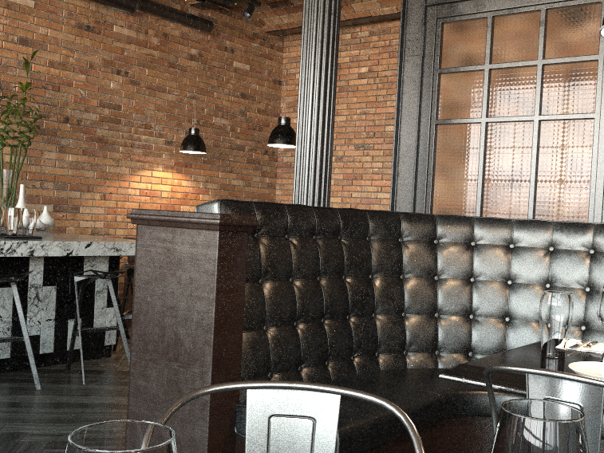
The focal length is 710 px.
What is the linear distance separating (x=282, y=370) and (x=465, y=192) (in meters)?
1.87

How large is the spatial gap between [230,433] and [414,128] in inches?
95.5

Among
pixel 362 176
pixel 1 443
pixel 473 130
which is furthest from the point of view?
pixel 362 176

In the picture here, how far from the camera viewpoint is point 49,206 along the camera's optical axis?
22.8 feet

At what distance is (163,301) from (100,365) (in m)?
2.93

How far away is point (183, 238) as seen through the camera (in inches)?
97.2

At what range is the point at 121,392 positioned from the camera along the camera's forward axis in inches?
176

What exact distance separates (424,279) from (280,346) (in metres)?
0.92

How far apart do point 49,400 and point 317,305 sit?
2148 mm

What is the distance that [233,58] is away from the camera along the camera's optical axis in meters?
8.71

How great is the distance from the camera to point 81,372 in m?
4.95

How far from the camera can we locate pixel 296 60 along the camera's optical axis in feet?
30.4

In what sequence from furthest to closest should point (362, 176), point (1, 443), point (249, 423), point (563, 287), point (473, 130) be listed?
1. point (362, 176)
2. point (473, 130)
3. point (1, 443)
4. point (563, 287)
5. point (249, 423)

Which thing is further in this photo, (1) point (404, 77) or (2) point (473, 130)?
(1) point (404, 77)

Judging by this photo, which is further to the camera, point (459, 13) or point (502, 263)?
point (459, 13)

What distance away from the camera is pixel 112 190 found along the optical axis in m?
7.47

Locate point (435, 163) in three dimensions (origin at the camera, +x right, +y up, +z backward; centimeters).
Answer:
(79, 37, -418)

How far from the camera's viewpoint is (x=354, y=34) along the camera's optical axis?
8.67 meters

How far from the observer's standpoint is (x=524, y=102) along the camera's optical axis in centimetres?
383

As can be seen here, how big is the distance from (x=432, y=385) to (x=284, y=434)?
1642 millimetres

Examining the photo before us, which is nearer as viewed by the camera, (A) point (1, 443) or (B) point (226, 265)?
(B) point (226, 265)

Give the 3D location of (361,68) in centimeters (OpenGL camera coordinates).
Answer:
(72, 193, -860)

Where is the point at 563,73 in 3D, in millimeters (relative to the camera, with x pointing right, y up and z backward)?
(1391, 813, -3699)
